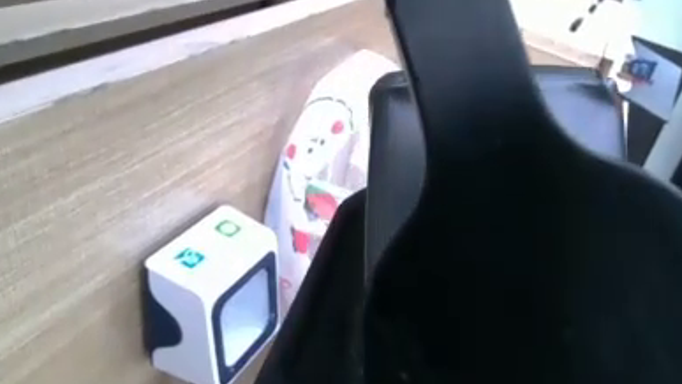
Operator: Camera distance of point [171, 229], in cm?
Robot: 44.0 centimetres
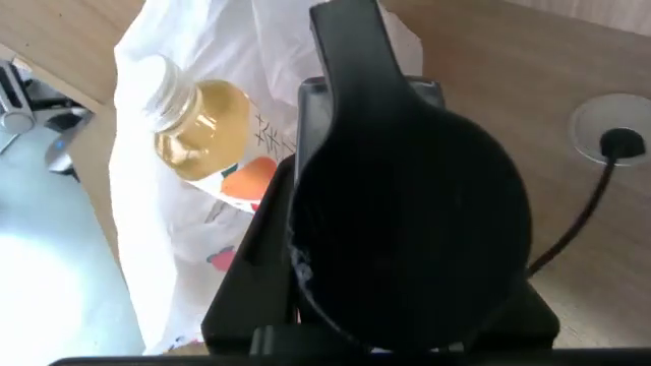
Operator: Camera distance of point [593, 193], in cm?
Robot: 22.3 centimetres
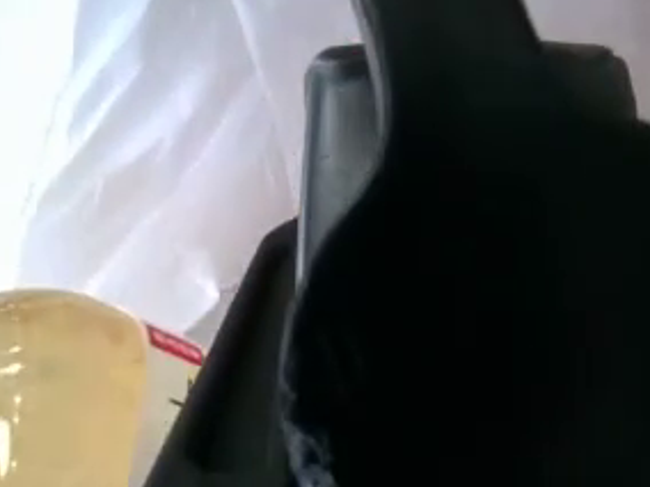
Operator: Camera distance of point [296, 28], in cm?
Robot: 23.1 centimetres
